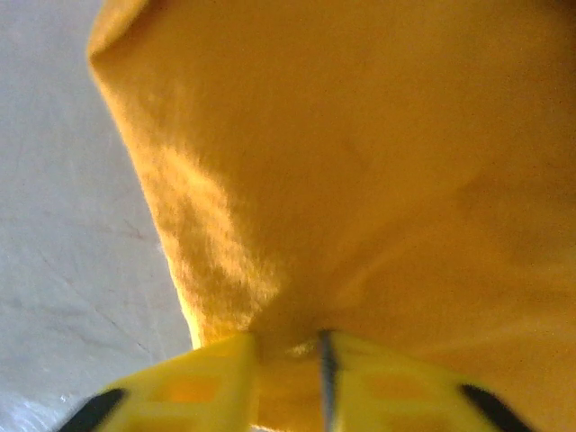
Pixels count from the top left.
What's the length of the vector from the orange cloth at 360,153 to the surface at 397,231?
approx. 2.3 cm
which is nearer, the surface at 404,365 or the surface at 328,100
the surface at 404,365
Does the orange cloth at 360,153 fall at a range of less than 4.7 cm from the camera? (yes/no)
no
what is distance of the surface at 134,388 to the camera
approx. 6.3 cm
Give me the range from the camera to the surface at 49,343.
approx. 14.9 cm
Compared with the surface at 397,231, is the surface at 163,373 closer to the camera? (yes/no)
yes
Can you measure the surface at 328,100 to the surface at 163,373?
approx. 7.4 cm
